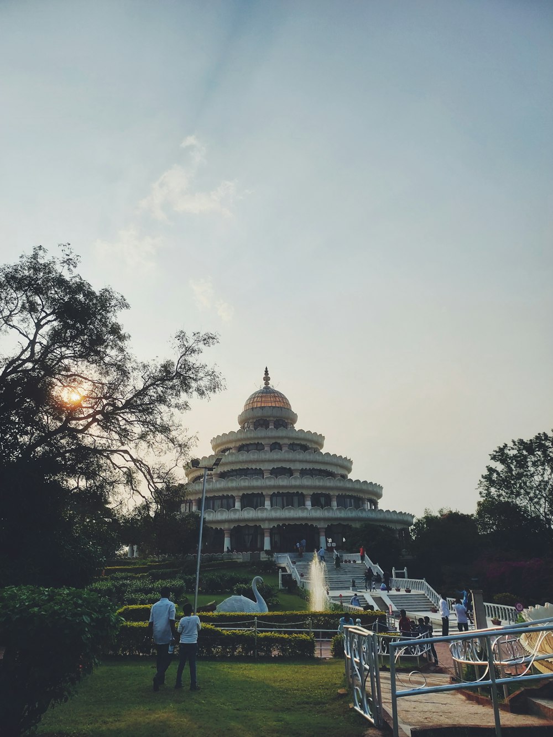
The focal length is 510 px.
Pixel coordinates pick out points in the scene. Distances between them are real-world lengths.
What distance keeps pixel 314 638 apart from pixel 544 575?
19.9 meters

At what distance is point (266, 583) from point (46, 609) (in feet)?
89.3

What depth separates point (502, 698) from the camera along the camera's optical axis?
8453mm

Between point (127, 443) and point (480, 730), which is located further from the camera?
point (127, 443)

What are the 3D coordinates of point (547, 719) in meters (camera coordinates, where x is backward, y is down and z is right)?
(-7.02, 4.86, 3.76)

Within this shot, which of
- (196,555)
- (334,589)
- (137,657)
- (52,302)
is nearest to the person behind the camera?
(137,657)

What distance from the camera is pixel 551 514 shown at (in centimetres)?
4019

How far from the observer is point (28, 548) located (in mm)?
14414

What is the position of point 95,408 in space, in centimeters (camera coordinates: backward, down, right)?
(-1828, 146, -654)

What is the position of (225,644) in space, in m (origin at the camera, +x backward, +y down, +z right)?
(-14.67, 8.00, -1.47)

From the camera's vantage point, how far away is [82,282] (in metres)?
18.6

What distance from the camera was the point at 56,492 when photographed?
16.0m

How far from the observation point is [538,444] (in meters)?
42.4

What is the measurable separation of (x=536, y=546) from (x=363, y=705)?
37693 millimetres

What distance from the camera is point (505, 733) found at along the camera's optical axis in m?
6.52

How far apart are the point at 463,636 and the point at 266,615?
44.1 ft

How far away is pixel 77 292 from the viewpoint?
18.4 meters

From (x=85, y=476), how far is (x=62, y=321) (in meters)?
5.61

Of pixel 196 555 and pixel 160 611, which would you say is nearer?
pixel 160 611

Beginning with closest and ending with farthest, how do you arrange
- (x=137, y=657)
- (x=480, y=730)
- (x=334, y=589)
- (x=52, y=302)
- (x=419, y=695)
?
(x=480, y=730)
(x=419, y=695)
(x=137, y=657)
(x=52, y=302)
(x=334, y=589)

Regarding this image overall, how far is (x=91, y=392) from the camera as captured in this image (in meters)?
18.5

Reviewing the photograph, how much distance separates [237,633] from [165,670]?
18.3 ft

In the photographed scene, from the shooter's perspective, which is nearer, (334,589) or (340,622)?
(340,622)
